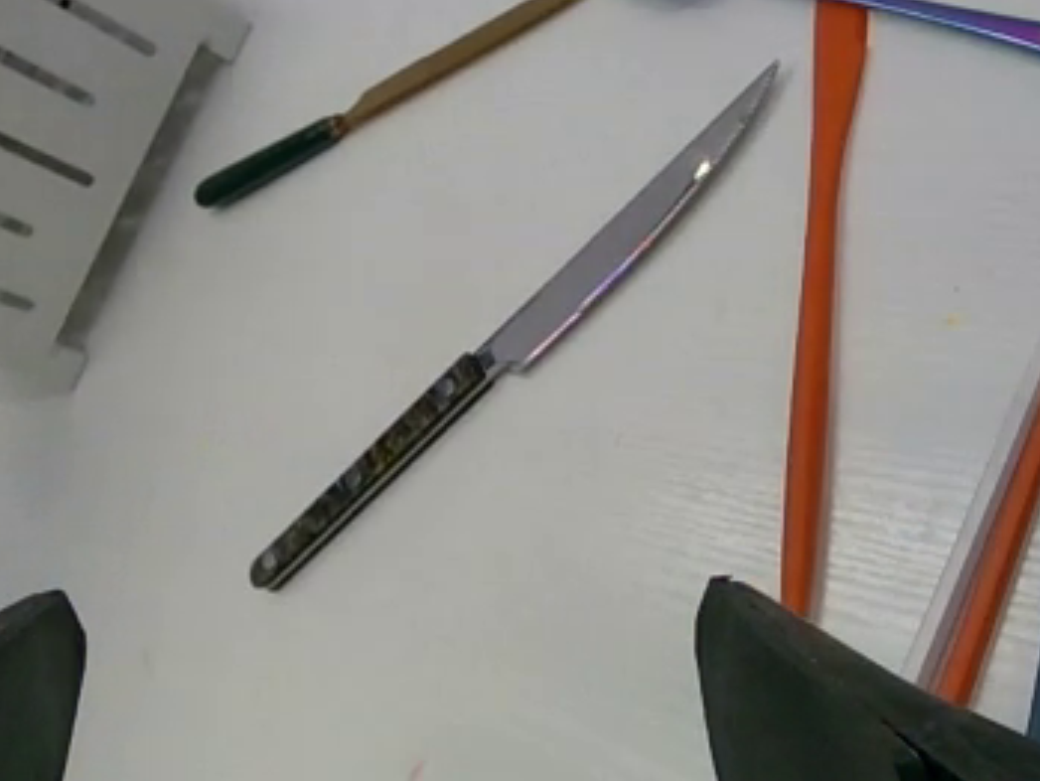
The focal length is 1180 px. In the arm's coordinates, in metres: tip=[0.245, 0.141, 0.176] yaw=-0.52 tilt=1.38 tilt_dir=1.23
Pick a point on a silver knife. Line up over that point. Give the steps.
Silver knife: pixel (633, 234)
Where the gripper would land: (898, 764)
Gap right in the image ≈ -0.044 m
Gap up in the image ≈ 0.152 m
Image right, in the arm's axes = (cos(yaw), sin(yaw)) = (cos(-0.52), sin(-0.52)) = (0.868, -0.497)
Image up, in the arm's axes = (-sin(yaw), cos(yaw)) = (0.497, 0.868)
Move = gap right * image right + gap up * image up = -0.044 * (0.868, -0.497) + 0.152 * (0.497, 0.868) = (0.037, 0.154) m
New position = tip + move = (0.245, 0.141) + (0.037, 0.154) = (0.282, 0.295) m
Length of the move = sqrt(0.037^2 + 0.154^2) = 0.158 m
Already lined up (within 0.02 m)? 0.158 >= 0.02, so no
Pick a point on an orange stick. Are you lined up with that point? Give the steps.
Orange stick: pixel (835, 25)
Where the gripper would land: (898, 764)
Gap right in the image ≈ 0.023 m (measured in the arm's xy plane; from this camera angle, the point appears left of the landing spot)
Gap up in the image ≈ 0.183 m
Image right, in the arm's axes = (cos(yaw), sin(yaw)) = (cos(-0.52), sin(-0.52)) = (0.868, -0.497)
Image up, in the arm's axes = (-sin(yaw), cos(yaw)) = (0.497, 0.868)
Move = gap right * image right + gap up * image up = 0.023 * (0.868, -0.497) + 0.183 * (0.497, 0.868) = (0.111, 0.147) m
New position = tip + move = (0.245, 0.141) + (0.111, 0.147) = (0.356, 0.288) m
Length of the move = sqrt(0.111^2 + 0.147^2) = 0.184 m
Lined up (within 0.02 m)? 0.184 >= 0.02, so no
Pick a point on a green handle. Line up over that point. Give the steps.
Green handle: pixel (260, 168)
Where the gripper would land: (898, 764)
Gap right in the image ≈ -0.205 m
Gap up in the image ≈ 0.259 m
Image right, in the arm's axes = (cos(yaw), sin(yaw)) = (cos(-0.52), sin(-0.52)) = (0.868, -0.497)
Image up, in the arm's axes = (-sin(yaw), cos(yaw)) = (0.497, 0.868)
Move = gap right * image right + gap up * image up = -0.205 * (0.868, -0.497) + 0.259 * (0.497, 0.868) = (-0.049, 0.327) m
New position = tip + move = (0.245, 0.141) + (-0.049, 0.327) = (0.196, 0.468) m
Length of the move = sqrt((-0.049)^2 + 0.327^2) = 0.331 m
Already lined up (within 0.02 m)? 0.331 >= 0.02, so no
